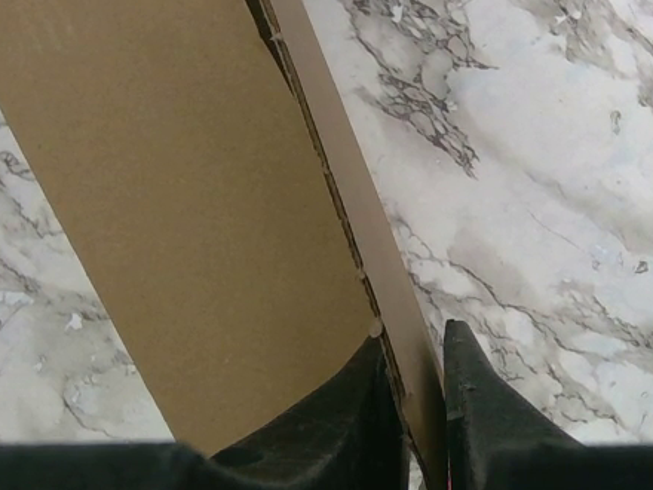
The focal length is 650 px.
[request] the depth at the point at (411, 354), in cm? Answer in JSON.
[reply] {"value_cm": 13.1}
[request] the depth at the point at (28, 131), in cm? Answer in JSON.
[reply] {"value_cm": 15.9}
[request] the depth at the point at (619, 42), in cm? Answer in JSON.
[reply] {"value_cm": 32.2}
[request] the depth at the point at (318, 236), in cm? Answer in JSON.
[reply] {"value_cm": 15.1}
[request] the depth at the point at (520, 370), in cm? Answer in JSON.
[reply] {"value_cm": 32.5}
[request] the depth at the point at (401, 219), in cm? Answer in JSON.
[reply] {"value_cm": 33.2}
